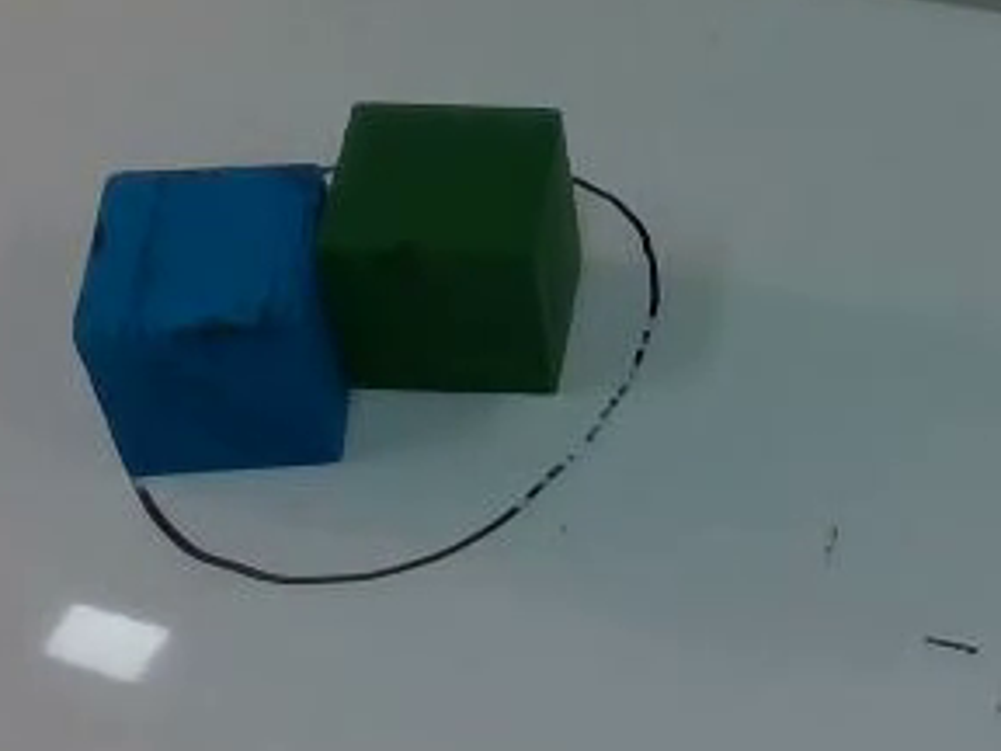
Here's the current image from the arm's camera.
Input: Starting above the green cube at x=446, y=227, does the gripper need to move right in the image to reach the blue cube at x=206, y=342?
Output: No
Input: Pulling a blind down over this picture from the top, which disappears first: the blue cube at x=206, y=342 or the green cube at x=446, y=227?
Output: The green cube
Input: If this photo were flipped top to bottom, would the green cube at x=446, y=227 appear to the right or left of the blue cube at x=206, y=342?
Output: Right
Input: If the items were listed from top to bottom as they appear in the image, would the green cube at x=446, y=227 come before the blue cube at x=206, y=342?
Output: Yes
